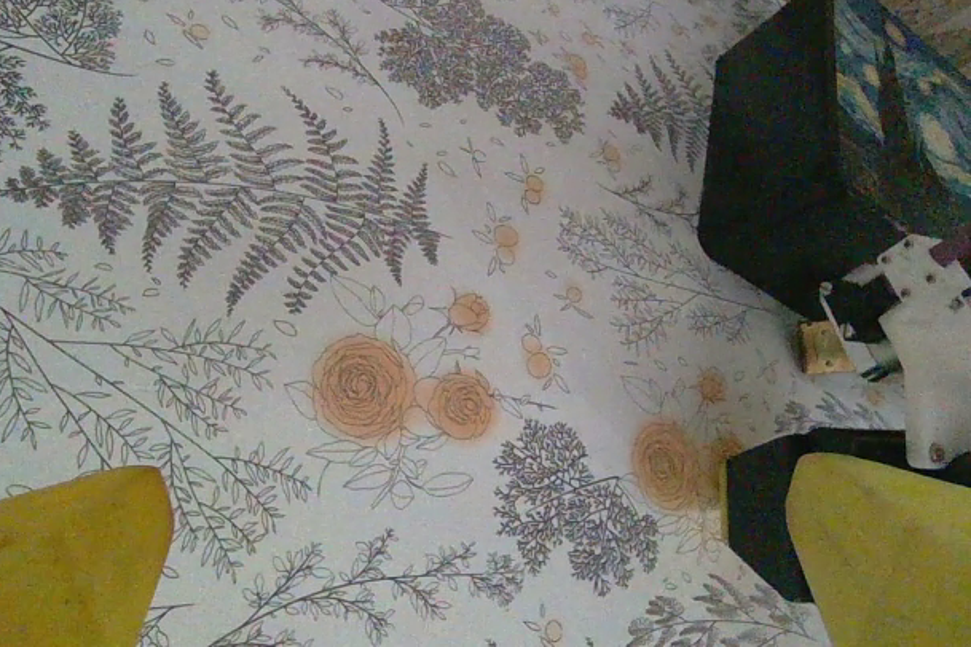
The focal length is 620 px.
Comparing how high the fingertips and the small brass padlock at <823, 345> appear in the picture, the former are lower.
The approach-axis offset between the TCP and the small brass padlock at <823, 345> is 0.220 m.
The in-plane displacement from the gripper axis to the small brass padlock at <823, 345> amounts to 0.195 m right and 0.117 m down.
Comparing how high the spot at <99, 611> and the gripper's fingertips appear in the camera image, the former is lower.
